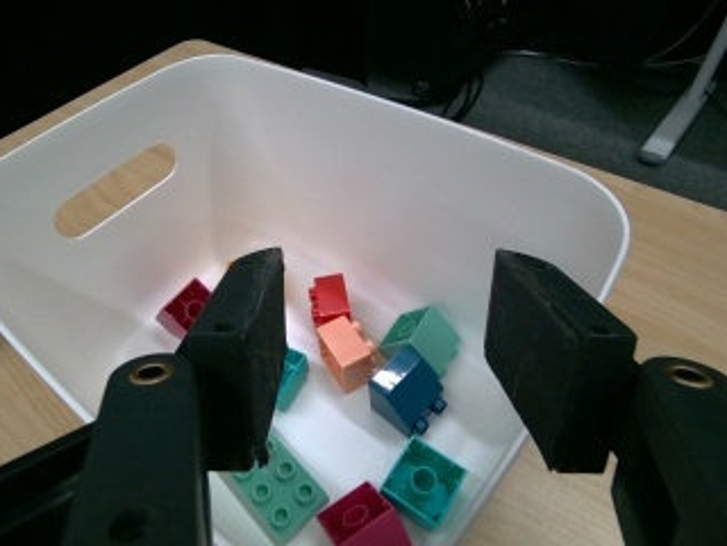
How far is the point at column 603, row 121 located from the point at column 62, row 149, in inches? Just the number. 66.7
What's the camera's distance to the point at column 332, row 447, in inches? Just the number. 11.0
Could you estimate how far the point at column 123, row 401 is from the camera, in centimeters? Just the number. 6.3
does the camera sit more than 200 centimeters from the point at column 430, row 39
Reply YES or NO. NO
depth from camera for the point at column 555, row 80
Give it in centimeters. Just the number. 178.1
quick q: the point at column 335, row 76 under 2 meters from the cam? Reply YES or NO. YES
